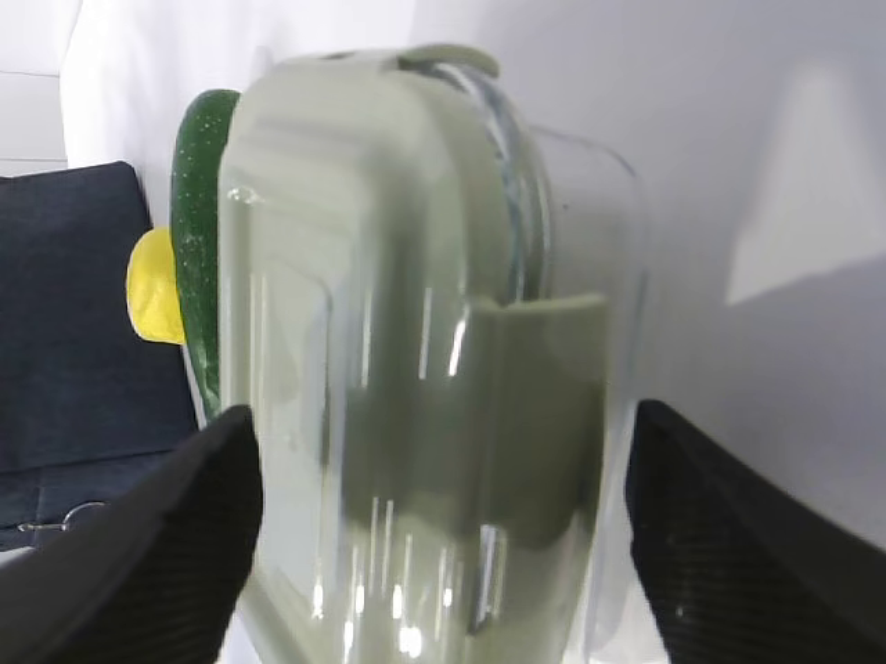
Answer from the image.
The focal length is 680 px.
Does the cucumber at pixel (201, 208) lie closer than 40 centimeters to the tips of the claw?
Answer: Yes
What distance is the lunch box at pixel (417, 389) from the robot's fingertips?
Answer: Approximately 1.1 inches
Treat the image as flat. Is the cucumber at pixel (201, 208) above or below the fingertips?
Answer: Above
